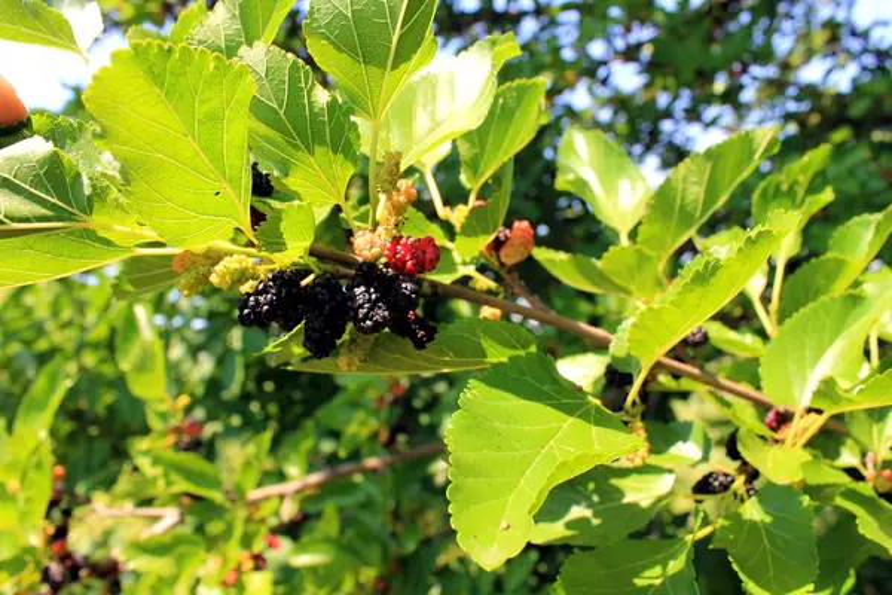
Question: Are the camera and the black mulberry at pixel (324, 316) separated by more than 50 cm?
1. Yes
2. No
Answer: 2.

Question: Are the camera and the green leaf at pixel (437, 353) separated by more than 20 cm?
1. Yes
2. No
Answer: 1.

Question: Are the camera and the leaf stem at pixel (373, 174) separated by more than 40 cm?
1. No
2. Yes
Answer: 1.

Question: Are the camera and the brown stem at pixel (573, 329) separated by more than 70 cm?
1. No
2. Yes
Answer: 1.

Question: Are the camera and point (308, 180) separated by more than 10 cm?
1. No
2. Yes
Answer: 2.

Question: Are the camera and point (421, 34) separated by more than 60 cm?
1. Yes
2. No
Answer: 2.

